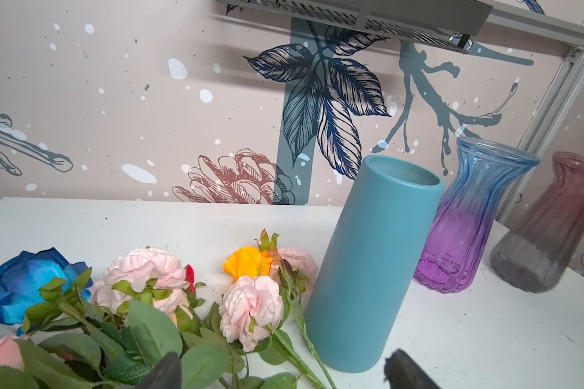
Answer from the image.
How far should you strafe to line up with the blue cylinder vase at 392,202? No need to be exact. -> Looks like 4in to the right.
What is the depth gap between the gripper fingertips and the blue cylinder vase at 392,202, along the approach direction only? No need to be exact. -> Roughly 5in ahead of the tips.
